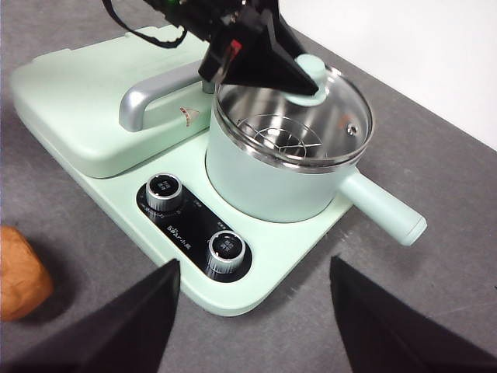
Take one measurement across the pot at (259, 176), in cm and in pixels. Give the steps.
Real span ~ 15.1 cm
Opposite edges: (310, 217), (336, 69)
Apparent span = sqrt((336 - 310)**2 + (217 - 69)**2) = 150 px
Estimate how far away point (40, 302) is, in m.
0.293
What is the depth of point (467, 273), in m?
0.437
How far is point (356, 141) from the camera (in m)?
0.334
